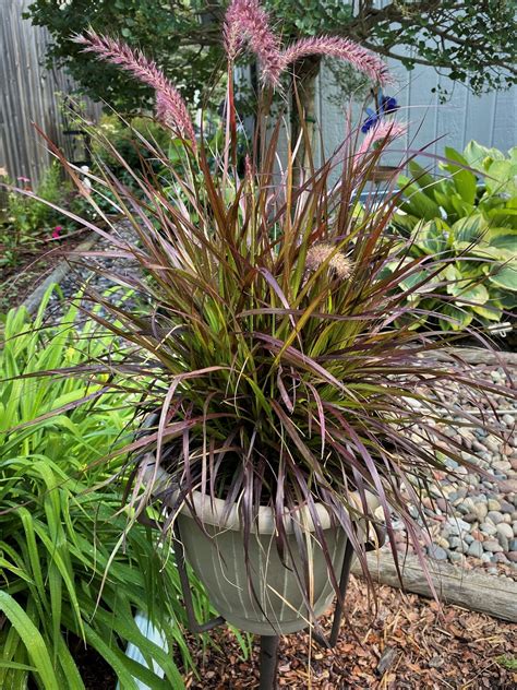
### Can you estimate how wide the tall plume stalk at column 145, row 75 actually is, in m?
roughly 0.035 meters

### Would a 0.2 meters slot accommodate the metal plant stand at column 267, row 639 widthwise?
no

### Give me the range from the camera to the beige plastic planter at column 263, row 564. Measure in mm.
roughly 1581 millimeters

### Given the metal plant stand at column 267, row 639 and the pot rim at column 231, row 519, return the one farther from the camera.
the metal plant stand

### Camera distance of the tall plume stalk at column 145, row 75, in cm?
roughly 161.4 centimeters

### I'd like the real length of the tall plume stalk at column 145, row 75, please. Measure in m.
roughly 0.246 meters

